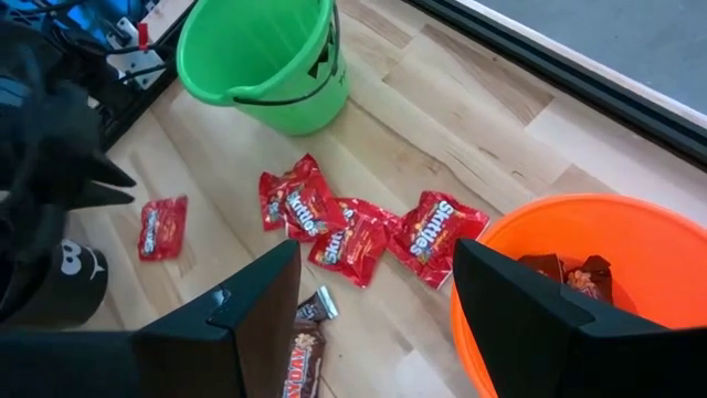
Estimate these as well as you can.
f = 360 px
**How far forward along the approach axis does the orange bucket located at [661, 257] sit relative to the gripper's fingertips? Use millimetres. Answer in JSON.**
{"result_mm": 89}

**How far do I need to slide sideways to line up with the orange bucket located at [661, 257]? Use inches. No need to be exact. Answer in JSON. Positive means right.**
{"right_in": 7}

